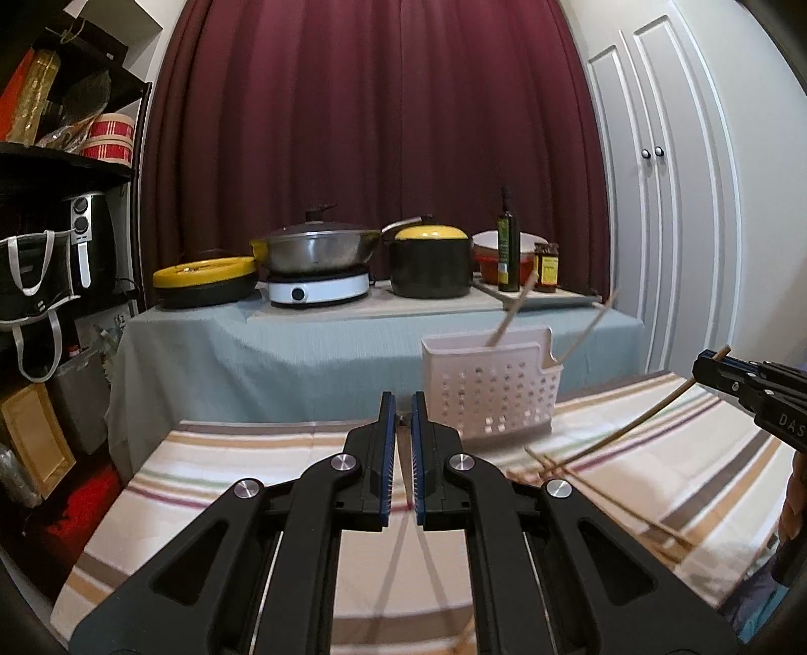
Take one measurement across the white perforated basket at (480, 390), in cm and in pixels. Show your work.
True size ≈ 13.9 cm
Opposite edges: (489, 331), (498, 435)
Apparent size = √((498 − 489)² + (435 − 331)²) = 104 px
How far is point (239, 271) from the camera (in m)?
0.648
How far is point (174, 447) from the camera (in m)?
0.358
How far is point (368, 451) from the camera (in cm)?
8.5
